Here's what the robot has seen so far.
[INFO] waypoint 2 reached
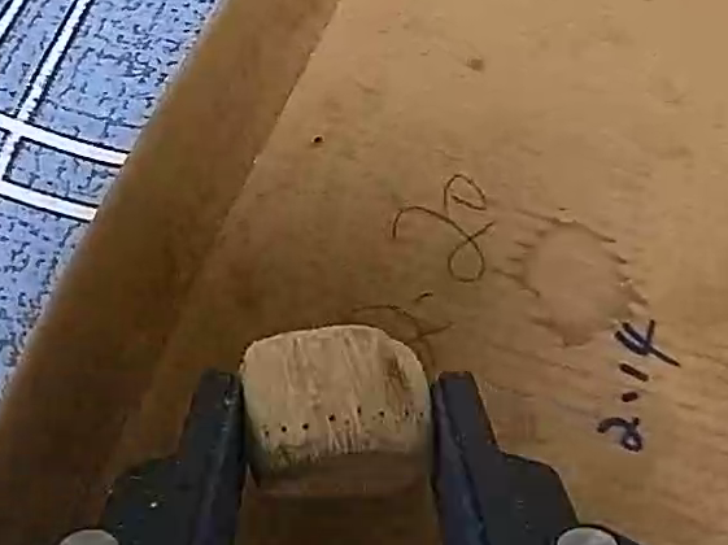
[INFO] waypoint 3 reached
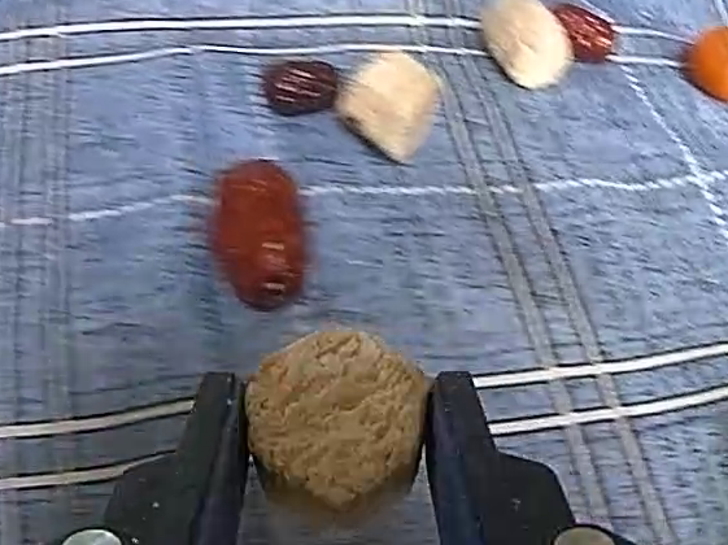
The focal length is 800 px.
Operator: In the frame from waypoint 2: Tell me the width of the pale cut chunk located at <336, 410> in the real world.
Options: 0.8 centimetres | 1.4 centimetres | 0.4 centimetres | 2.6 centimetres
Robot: 2.6 centimetres
